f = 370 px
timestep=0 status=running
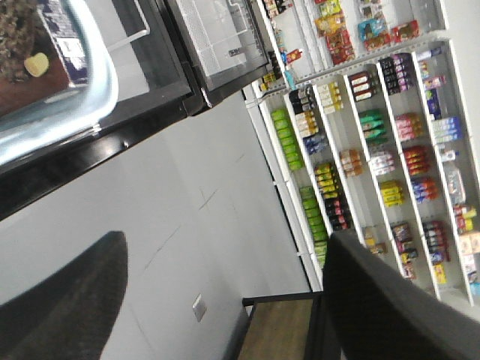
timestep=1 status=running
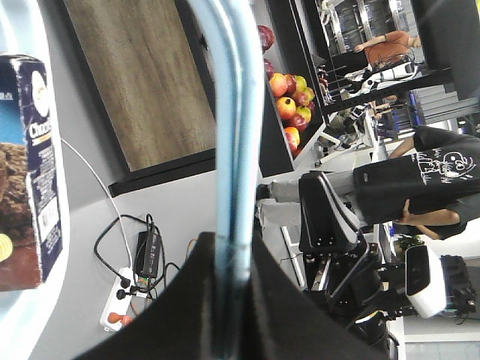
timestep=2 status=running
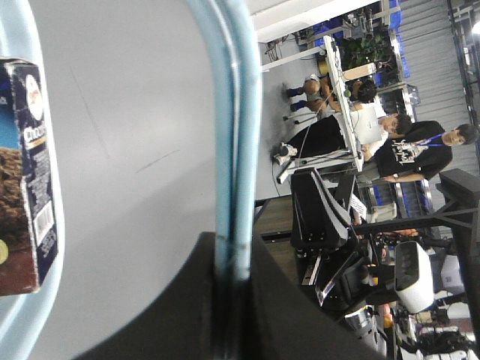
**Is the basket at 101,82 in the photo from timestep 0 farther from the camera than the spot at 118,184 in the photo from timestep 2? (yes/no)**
No

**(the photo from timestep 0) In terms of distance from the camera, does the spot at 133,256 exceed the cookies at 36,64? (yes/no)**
Yes

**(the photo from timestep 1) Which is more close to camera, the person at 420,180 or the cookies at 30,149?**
The cookies

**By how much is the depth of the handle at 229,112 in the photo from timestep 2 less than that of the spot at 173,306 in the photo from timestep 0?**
1.88m

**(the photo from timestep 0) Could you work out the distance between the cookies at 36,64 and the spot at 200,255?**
2.13m

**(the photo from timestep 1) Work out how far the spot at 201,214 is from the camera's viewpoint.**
2.05m

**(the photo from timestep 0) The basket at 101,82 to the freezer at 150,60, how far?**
0.44m

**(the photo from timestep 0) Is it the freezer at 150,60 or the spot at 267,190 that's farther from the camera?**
The spot at 267,190

